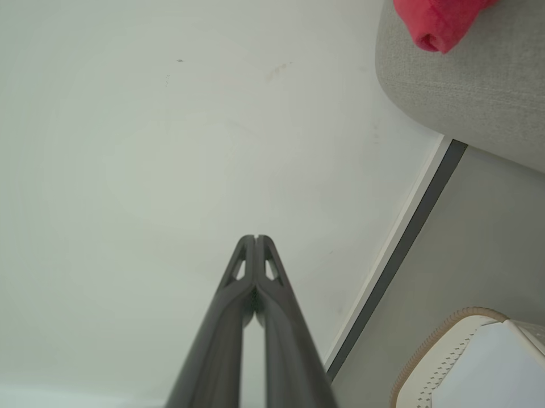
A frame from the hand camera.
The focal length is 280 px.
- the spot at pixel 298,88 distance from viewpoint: 0.513 m
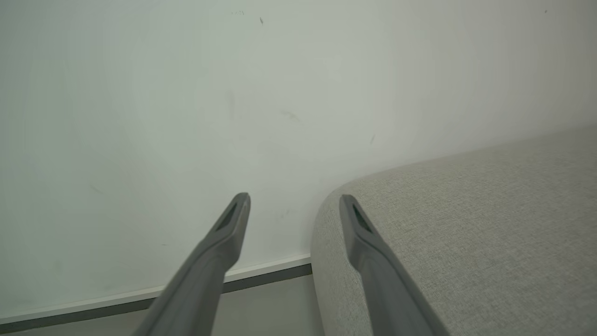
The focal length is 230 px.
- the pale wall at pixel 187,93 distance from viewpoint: 0.399 m
